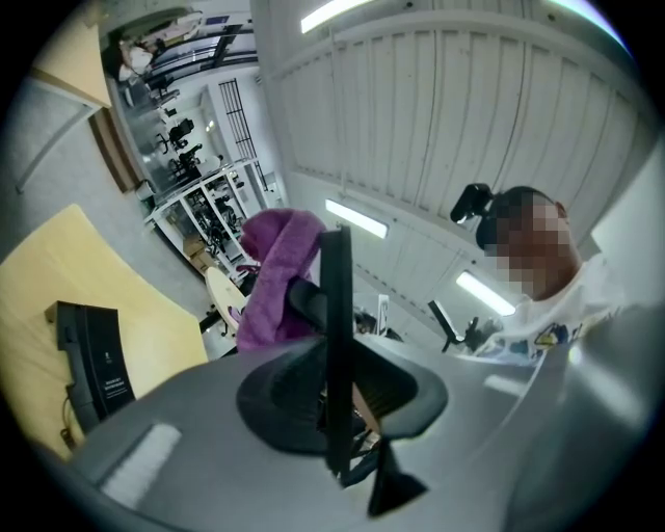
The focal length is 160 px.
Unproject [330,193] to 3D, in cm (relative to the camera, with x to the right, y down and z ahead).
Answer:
(-4.6, -124.1, 277.8)

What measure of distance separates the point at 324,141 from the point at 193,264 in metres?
2.902

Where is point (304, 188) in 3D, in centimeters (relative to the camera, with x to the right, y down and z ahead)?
(-64.2, -162.8, 333.0)

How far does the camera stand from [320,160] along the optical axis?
2.458m

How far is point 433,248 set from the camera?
1844 millimetres

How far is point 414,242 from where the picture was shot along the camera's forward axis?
6.720 feet

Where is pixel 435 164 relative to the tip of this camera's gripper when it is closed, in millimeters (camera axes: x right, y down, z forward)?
(1025, -1021, 1161)

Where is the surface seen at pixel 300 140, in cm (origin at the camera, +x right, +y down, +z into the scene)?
(-60.4, -222.3, 246.4)

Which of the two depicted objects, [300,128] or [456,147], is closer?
[456,147]

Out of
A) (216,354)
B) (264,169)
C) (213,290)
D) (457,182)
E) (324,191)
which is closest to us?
(213,290)

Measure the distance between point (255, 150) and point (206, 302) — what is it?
744.7 cm

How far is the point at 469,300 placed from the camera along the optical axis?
5.841ft

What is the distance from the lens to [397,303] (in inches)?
114.74

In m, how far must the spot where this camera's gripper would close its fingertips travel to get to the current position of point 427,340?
4.033

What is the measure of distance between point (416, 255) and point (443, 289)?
680 mm

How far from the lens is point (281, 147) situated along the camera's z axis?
263.8 cm

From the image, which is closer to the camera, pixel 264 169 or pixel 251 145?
pixel 251 145

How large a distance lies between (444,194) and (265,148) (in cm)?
828.1

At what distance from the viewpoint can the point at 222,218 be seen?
2222 millimetres

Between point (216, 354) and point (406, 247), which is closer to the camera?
point (216, 354)

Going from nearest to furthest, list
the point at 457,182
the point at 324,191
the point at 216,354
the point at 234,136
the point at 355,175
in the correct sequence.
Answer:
the point at 457,182 → the point at 216,354 → the point at 355,175 → the point at 324,191 → the point at 234,136

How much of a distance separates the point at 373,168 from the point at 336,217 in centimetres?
138.4

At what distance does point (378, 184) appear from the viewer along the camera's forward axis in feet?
6.388

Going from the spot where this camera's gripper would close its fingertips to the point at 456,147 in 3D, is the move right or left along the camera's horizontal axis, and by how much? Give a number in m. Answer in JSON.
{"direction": "right", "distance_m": 1.112}

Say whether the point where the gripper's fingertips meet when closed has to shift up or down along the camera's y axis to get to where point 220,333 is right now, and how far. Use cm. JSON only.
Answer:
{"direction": "down", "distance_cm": 105.4}

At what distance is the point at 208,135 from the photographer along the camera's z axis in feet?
14.970

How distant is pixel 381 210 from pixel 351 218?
1.495 feet
